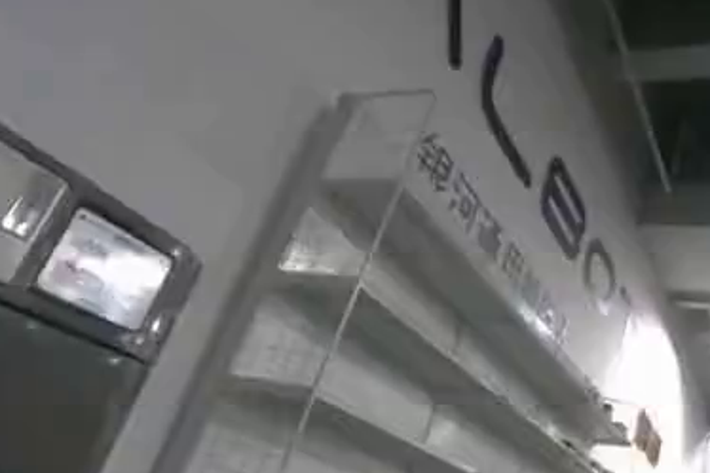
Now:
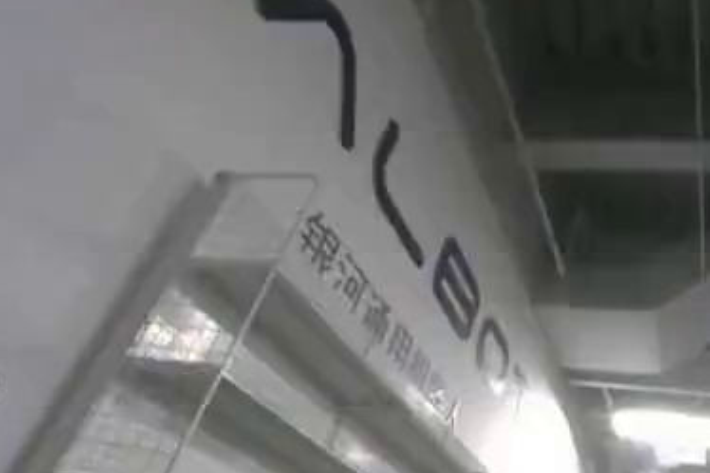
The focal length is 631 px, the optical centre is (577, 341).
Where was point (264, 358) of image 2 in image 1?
[392, 275]
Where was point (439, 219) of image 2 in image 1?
[545, 138]
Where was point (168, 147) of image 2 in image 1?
[297, 72]
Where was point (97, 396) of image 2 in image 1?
[258, 304]
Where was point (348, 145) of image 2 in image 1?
[456, 65]
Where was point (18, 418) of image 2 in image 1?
[197, 325]
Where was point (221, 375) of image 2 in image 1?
[358, 287]
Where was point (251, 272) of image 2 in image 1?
[377, 192]
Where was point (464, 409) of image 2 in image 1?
[573, 329]
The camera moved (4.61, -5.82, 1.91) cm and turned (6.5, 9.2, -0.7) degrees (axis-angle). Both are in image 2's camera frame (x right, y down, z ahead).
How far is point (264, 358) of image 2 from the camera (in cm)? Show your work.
Match in image 1: (392, 275)
Lens distortion: small
Corrected for the turn = (392, 275) rotated by (-6.5, -9.2, 0.7) degrees = (277, 342)
Disparity in y = 342 - 358 = -16 px
Pixels from centre = 342 - 341 = 1 px
Depth = (focal length * move down - pixels from centre * move ahead) / disparity = (631 * (-5.82) - 1 * 1.91) / (-16) = (-3672.42 - 1.91) / (-16) = -3674.33 / (-16) = 229.6 cm
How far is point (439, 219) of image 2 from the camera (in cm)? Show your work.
Match in image 1: (545, 138)
Lens distortion: small
Corrected for the turn = (545, 138) rotated by (-6.5, -9.2, 0.7) degrees = (446, 210)
Disparity in y = 210 - 219 = -9 px, too small to triangulate
Depth: about 368.4 cm
